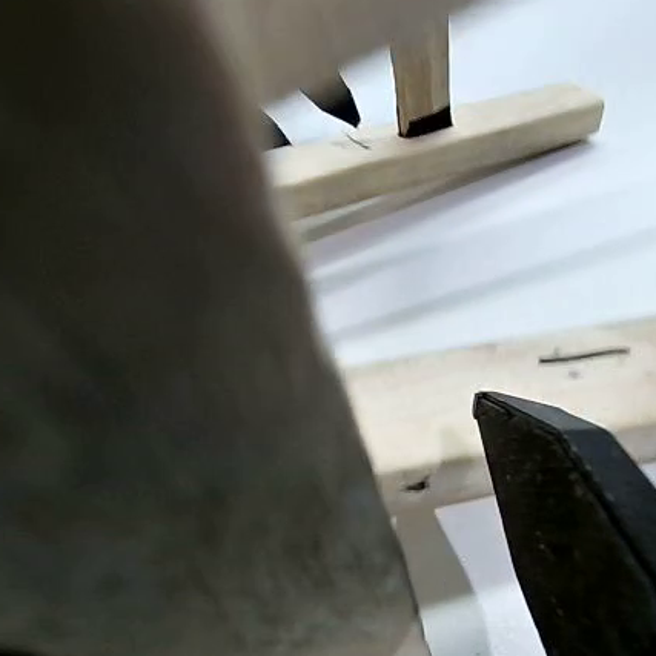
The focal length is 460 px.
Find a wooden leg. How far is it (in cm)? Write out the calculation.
Pixel: (418, 59)
Edges: (396, 81), (449, 76)
Size in pixels = sqrt((449 - 396)**2 + (81 - 76)**2) = 53 px
Physical size ~ 2.8 cm
Distance = focal length * physical size / size in pixels = 460 * 2.8 / 53 = 24.3 cm
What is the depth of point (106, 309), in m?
0.047
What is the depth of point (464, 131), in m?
0.260
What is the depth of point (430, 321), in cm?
19.3
